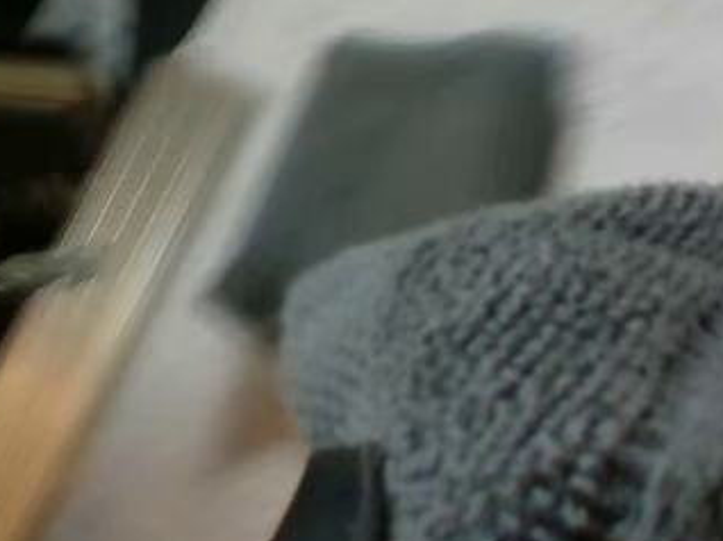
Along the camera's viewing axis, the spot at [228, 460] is 61.4 cm out.
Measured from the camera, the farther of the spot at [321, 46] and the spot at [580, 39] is the spot at [321, 46].
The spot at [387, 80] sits 58.6 cm from the camera.
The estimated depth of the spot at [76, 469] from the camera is 68.2 cm.
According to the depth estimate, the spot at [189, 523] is 61.7 cm from the camera.
